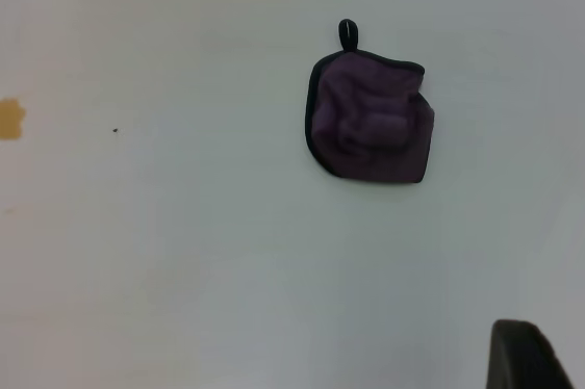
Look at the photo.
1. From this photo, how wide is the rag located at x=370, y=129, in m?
0.117m
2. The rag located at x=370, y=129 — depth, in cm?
55.5cm
